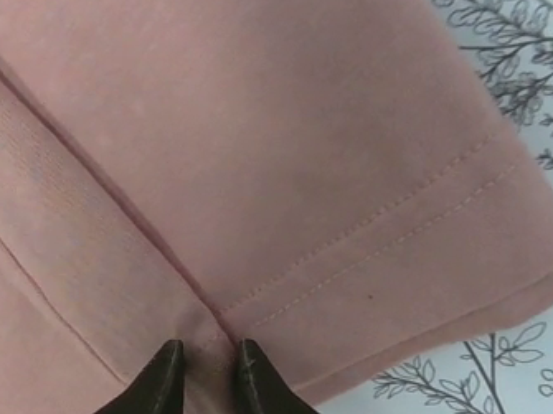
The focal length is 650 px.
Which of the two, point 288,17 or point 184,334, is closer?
point 288,17

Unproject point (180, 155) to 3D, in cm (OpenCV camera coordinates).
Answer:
(-2.0, -1.1, 13.6)

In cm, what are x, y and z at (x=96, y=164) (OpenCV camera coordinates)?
(-3.9, -0.9, 13.9)

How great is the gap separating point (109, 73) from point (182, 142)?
2.0cm

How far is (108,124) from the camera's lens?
0.443 feet

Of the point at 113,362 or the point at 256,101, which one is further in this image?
the point at 113,362

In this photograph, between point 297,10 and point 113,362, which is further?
point 113,362

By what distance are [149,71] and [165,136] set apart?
1.3cm

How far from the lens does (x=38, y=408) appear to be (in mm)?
167

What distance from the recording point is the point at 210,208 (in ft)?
0.454

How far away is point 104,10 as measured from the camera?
5.01 inches

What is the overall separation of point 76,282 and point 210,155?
0.044 meters

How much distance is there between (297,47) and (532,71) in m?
0.044

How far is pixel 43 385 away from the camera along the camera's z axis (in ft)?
0.537

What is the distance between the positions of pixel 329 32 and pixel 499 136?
1.42 inches

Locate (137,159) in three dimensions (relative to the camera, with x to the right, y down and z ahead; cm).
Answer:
(-3.0, -1.0, 13.7)

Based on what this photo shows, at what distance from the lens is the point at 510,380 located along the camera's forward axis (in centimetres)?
15.0

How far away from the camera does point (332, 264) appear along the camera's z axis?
5.35 inches

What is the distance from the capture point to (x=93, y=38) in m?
0.129

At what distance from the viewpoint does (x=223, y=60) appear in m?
0.128
